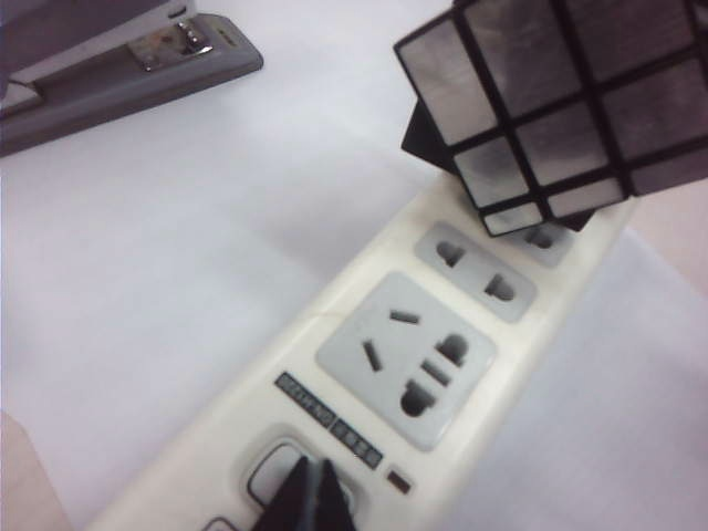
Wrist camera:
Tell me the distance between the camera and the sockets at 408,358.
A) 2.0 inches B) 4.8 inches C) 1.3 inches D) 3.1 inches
B) 4.8 inches
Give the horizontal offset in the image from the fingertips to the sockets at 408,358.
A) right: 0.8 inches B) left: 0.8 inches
A) right: 0.8 inches
